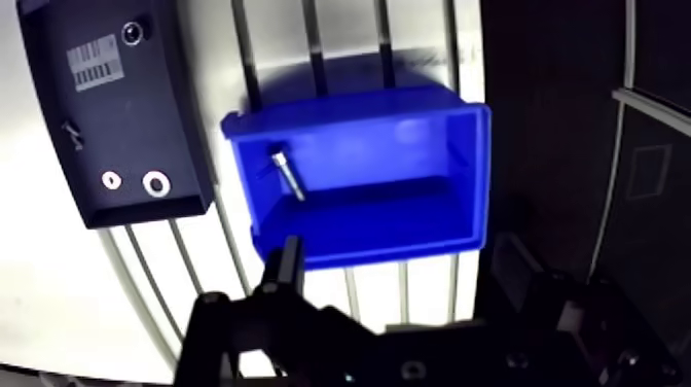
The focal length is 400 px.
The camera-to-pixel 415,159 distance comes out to 30.8 cm.
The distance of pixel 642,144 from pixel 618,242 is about 50.8 cm.
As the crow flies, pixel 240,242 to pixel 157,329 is 17.2 cm.
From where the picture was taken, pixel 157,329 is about 40.2 cm away.
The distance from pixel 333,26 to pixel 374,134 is 8.8 cm.
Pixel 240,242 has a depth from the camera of 34.4 cm.
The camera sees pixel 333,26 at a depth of 26.1 cm.
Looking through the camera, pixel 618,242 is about 152.8 cm away.
